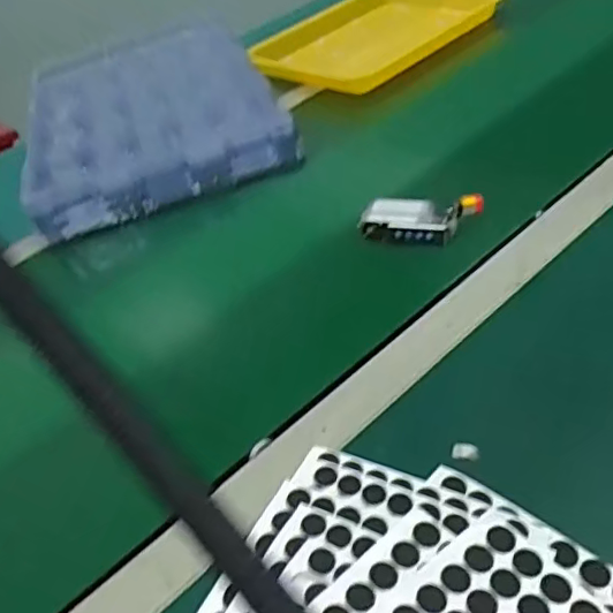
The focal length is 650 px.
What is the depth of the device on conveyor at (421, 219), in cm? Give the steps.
Edges: (360, 218), (482, 212)
Actual span ≈ 10.7 cm
Span in pixels = √((482 - 360)² + (218 - 212)²) = 122 px
Depth = focal length · actual span / span in pixels = 650 · 10.7 / 122 = 57.0 cm
